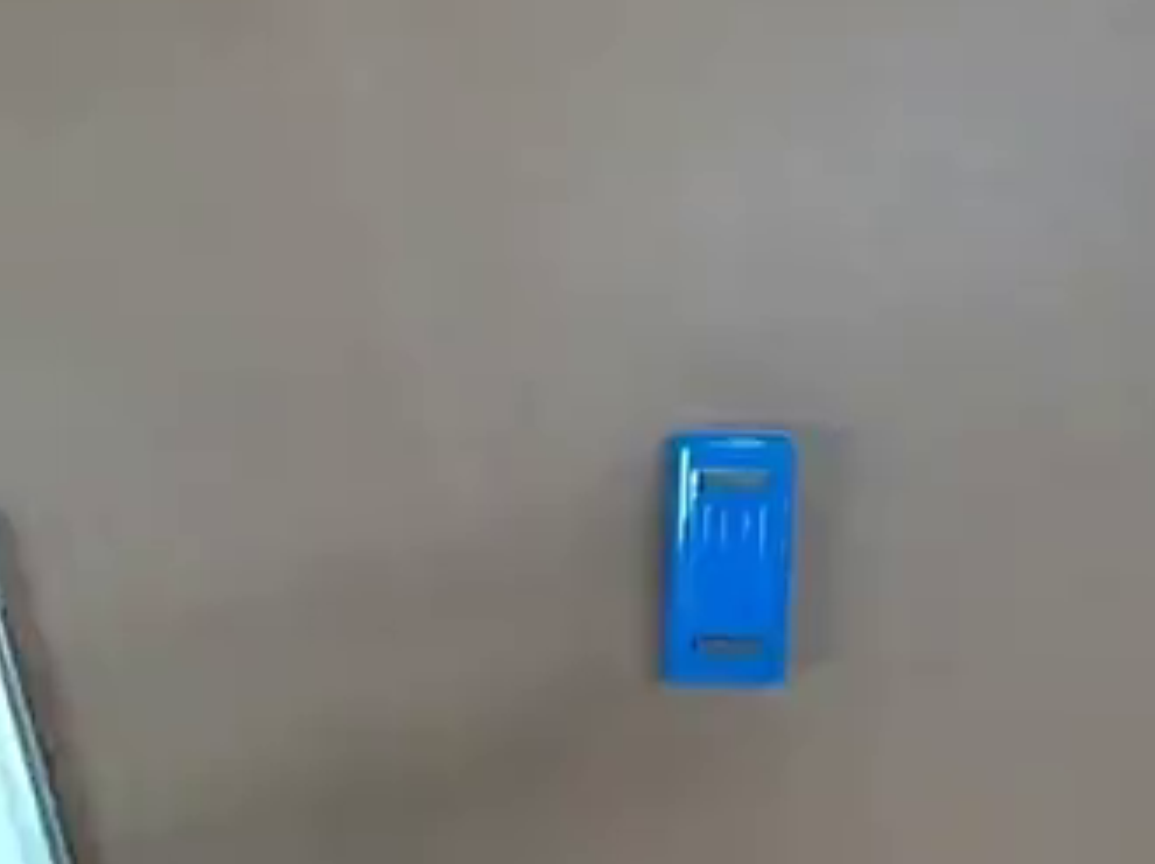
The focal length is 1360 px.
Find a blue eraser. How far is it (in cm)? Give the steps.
Position in the image: (729, 480)
Opposite edges: (724, 687), (732, 432)
Apparent size = √((732 - 724)² + (687 - 432)²) = 255 px
Actual size ≈ 11.1 cm
Distance from the camera = focal length · actual size / apparent size = 1360 · 11.1 / 255 = 59.2 cm
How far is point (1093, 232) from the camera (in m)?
0.60
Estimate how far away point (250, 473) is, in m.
0.61
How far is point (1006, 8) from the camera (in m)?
0.59
